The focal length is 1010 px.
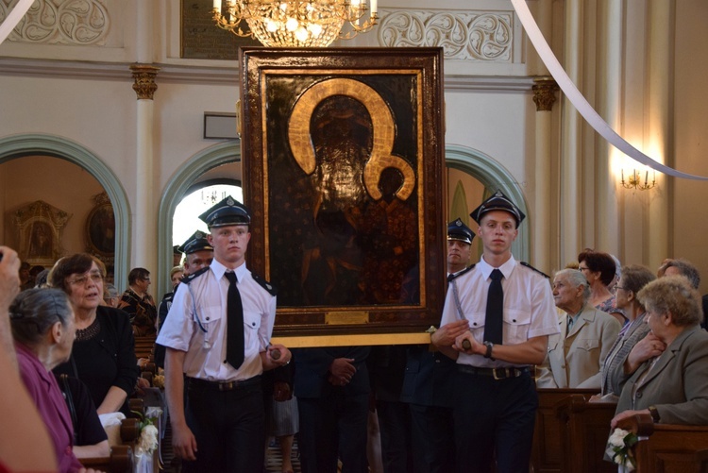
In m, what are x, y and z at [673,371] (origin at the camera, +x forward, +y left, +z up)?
(4.86, -1.54, -0.65)

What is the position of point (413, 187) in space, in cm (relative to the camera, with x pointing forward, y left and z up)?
(564, -33, 27)

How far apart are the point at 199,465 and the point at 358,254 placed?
4.78 ft

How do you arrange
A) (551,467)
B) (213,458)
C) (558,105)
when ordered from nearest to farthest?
1. (213,458)
2. (551,467)
3. (558,105)

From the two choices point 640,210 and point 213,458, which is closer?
point 213,458

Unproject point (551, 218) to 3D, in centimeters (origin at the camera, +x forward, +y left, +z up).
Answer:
(1362, -268, 24)

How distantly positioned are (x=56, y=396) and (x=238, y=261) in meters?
1.97

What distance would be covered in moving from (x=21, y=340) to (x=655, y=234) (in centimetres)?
909

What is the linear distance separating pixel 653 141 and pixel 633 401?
684 centimetres

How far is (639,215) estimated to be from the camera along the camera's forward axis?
11617 millimetres

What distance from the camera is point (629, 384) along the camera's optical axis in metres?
5.19

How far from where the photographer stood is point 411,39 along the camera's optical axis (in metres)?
13.8

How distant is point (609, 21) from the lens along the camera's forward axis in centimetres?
1199

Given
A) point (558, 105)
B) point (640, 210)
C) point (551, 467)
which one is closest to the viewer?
point (551, 467)

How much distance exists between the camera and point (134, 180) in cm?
1306

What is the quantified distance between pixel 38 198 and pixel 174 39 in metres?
7.51

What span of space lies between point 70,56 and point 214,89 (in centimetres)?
188

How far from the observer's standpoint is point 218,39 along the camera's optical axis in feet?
43.9

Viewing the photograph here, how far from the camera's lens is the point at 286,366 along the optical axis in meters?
5.64

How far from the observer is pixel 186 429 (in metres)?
4.79

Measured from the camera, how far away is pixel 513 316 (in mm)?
5148

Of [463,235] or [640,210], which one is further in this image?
[640,210]

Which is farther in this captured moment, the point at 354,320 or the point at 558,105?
the point at 558,105
